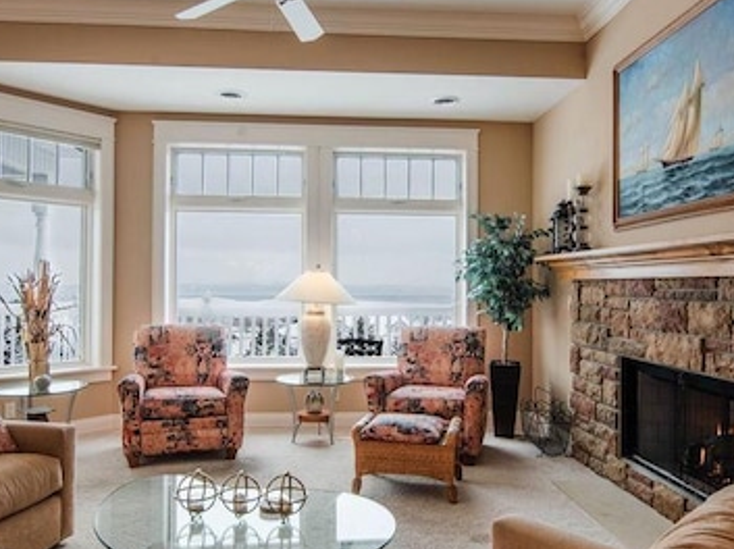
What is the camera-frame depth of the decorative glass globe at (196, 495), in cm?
239.6
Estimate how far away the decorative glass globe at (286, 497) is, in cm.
232.1
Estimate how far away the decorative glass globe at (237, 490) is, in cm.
234.4
